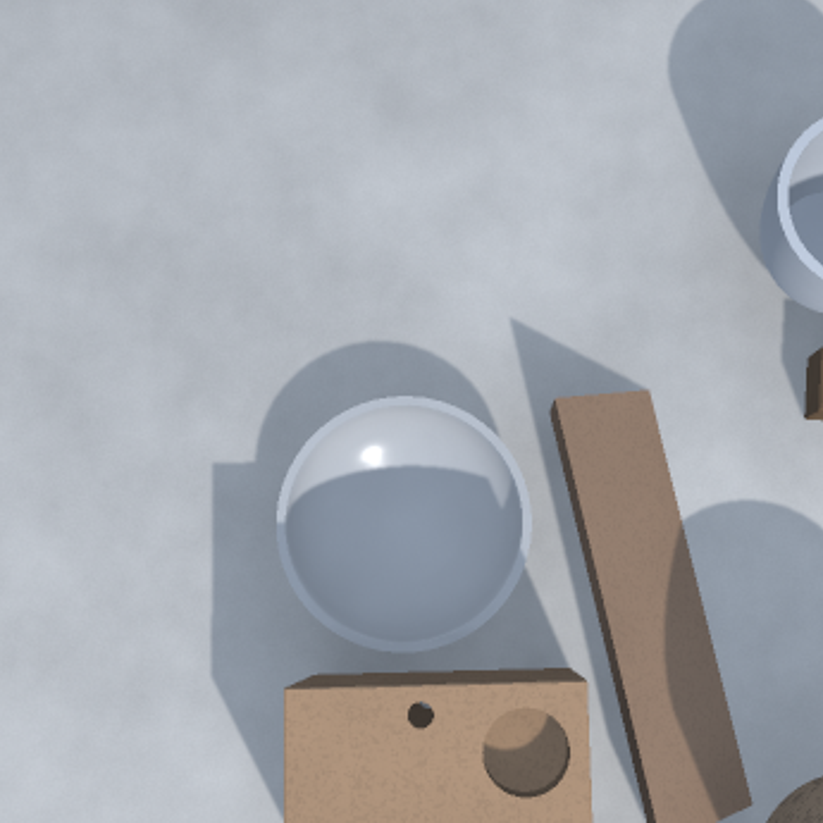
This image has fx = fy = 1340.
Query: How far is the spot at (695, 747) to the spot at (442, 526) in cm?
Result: 12.0 centimeters
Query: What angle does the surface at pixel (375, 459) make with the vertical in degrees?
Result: 65°
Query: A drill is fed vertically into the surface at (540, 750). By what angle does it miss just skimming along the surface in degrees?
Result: 90°
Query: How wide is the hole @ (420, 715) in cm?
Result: 0.8 centimeters
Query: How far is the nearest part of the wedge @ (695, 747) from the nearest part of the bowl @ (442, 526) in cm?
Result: 1.6 centimeters
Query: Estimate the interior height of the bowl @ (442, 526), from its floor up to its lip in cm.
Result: 2.2 centimeters
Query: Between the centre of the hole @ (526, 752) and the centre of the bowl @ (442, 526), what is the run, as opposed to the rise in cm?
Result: 8.4 centimeters
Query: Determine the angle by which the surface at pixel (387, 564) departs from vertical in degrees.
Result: 88°
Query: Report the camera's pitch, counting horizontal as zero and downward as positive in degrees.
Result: 82°
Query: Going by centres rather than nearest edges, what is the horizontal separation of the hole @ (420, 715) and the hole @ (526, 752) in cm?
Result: 3.4 centimeters
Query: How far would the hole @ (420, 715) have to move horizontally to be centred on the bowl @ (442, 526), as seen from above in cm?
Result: 6.3 centimeters
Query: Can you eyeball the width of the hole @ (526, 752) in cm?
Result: 2.7 centimeters
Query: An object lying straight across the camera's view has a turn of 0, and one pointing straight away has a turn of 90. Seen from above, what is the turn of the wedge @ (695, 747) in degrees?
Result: 78°
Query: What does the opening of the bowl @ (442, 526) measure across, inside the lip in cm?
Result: 8.4 centimeters
